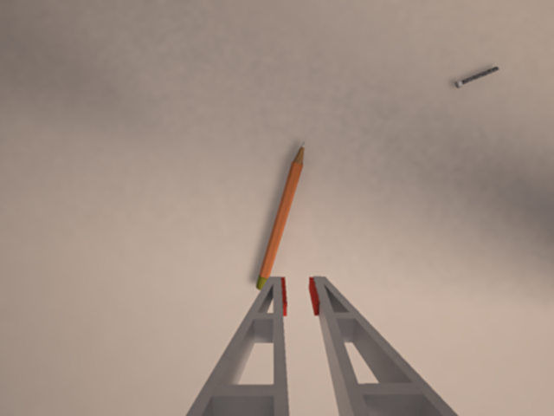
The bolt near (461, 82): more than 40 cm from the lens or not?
no
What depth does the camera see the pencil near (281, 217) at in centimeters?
roughly 24.5 cm
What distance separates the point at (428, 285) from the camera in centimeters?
roughly 26.2 cm
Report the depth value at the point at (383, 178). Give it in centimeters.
roughly 24.0 cm
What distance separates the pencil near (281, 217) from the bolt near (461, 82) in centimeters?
roughly 15.2 cm
